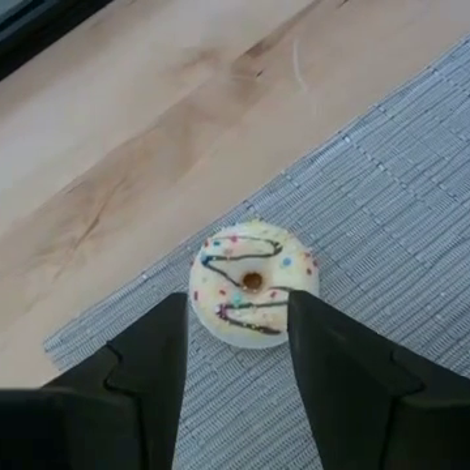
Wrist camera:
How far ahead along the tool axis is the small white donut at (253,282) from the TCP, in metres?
0.044 metres
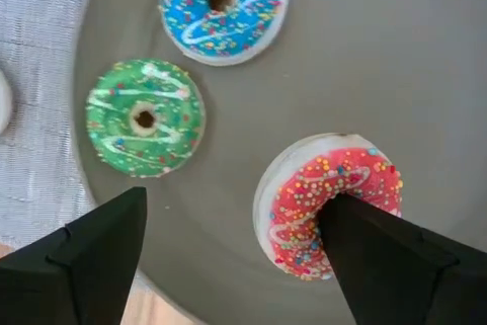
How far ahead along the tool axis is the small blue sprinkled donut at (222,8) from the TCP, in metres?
0.041 metres
